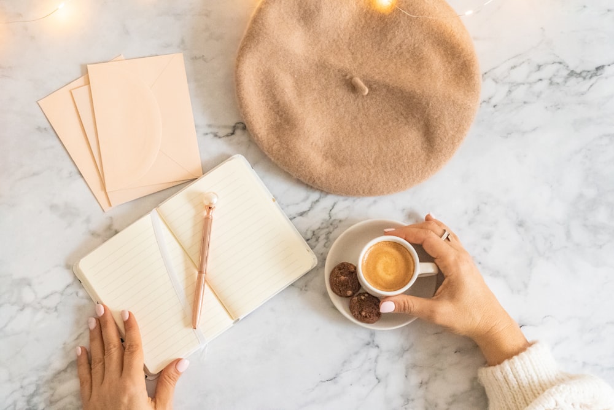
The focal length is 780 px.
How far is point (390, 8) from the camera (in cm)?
81.2
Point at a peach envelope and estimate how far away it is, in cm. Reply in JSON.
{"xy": [143, 122], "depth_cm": 81.1}
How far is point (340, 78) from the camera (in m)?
0.812
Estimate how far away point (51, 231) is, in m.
0.803
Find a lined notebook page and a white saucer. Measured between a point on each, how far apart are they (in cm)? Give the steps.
Lined notebook page: pixel (239, 236), depth ≈ 80.0 cm
White saucer: pixel (351, 255), depth ≈ 80.5 cm
Difference across the image ≈ 11.7 cm
Depth difference = 80.5 − 80.0 = 0.5 cm
Total distance = √(difference across the image² + depth difference²) = √(11.7² + 0.5²) = 11.7 cm
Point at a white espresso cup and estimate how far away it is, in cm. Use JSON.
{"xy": [390, 266], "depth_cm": 75.7}
